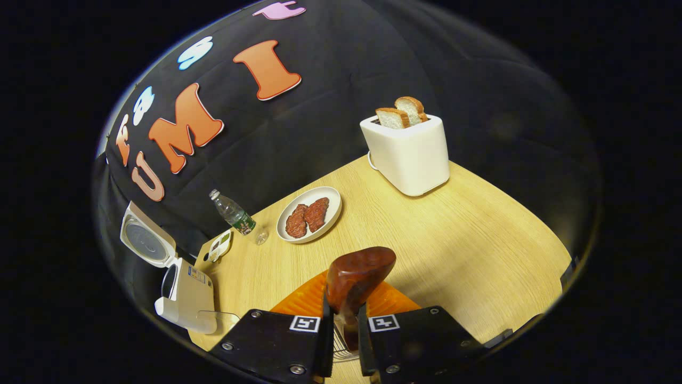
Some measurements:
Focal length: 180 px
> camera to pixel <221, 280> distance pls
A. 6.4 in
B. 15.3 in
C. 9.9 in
B
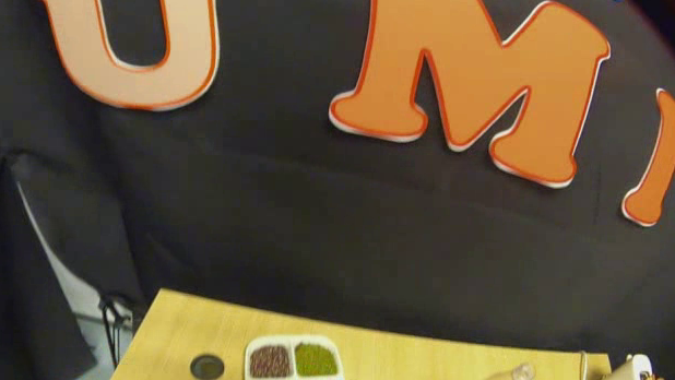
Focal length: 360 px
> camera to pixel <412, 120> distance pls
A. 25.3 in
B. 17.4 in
B
